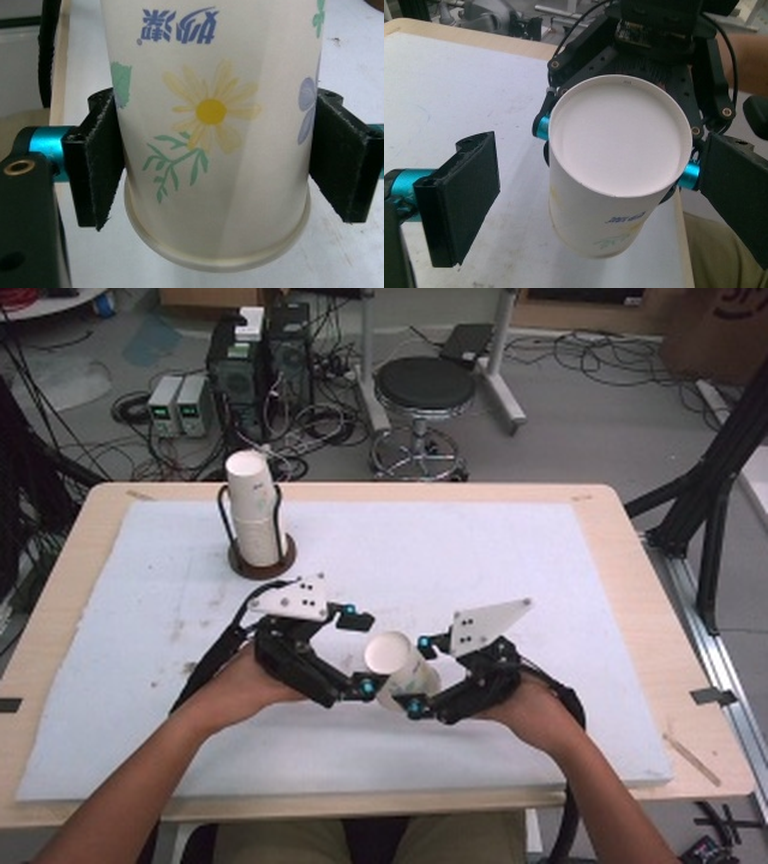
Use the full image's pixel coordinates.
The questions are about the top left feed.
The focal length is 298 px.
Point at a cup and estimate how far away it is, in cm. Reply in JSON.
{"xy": [213, 109], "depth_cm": 7.3}
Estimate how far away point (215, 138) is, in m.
0.076
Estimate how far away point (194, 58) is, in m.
0.069
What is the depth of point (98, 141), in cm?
8.2
